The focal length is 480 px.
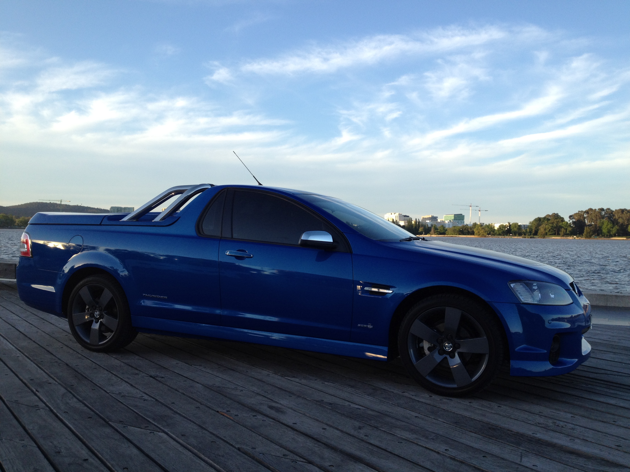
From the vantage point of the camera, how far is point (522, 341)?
3.07 m

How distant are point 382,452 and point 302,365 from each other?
1660 mm

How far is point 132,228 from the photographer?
416 centimetres

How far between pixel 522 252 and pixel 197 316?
212 feet

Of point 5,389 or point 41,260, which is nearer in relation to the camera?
point 5,389

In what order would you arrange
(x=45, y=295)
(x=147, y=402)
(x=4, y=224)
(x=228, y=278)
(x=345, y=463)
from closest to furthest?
(x=345, y=463), (x=147, y=402), (x=228, y=278), (x=45, y=295), (x=4, y=224)

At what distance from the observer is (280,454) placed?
2232mm

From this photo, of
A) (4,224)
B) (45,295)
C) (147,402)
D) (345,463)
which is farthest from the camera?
(4,224)

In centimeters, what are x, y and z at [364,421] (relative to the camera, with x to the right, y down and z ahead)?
(28, 104, 268)

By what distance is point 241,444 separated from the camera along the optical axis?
2330 mm

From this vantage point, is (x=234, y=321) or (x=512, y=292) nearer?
(x=512, y=292)

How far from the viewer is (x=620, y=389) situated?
3.46 meters

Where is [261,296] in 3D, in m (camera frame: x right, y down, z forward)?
(-0.40, 0.46, 3.60)

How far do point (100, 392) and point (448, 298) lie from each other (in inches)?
92.7

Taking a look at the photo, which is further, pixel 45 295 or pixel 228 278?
pixel 45 295

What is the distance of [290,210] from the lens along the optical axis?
3.77 m

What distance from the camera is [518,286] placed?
312 cm

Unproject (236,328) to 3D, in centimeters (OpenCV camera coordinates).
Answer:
(-62, 72, 373)

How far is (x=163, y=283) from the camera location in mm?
3934

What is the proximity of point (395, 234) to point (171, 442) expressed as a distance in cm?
240

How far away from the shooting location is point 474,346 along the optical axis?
3.12 meters

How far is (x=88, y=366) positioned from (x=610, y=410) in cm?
369

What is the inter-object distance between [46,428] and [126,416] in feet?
1.29
